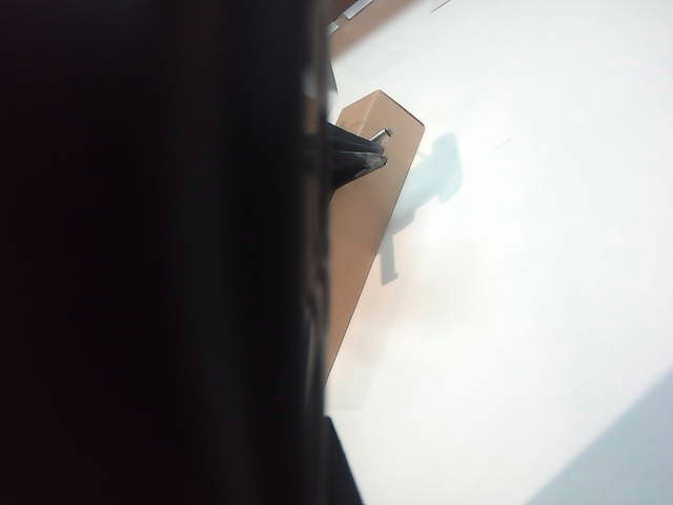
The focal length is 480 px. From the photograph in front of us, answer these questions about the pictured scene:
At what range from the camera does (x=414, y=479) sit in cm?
30.0

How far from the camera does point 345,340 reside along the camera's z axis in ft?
1.409

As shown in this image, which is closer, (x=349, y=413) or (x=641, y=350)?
(x=641, y=350)

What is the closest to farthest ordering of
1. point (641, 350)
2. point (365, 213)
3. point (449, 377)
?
point (641, 350) → point (449, 377) → point (365, 213)

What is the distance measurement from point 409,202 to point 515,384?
21.7 centimetres

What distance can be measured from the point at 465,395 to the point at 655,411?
0.108 m

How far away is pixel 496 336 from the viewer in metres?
0.302

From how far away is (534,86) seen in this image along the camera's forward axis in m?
0.387

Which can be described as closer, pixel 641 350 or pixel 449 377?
pixel 641 350

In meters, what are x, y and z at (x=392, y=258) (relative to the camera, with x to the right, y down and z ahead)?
(0.045, 0.007, 0.431)

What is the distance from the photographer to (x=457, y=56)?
1.673 ft

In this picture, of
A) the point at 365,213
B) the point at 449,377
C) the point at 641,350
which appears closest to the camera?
the point at 641,350

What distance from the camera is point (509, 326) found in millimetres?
298

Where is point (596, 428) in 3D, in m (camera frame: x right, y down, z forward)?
(0.122, 0.085, 0.230)

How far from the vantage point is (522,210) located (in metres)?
0.334

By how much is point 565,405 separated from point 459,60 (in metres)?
0.378

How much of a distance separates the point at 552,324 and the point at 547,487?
0.282 feet

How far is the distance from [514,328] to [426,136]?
0.831 feet

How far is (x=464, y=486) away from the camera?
271 millimetres

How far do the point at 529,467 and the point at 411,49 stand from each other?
0.519 meters

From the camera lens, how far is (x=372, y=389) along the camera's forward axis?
0.371 m

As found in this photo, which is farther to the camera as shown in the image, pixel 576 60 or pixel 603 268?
pixel 576 60

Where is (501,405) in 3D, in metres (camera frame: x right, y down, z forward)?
(0.091, 0.089, 0.277)
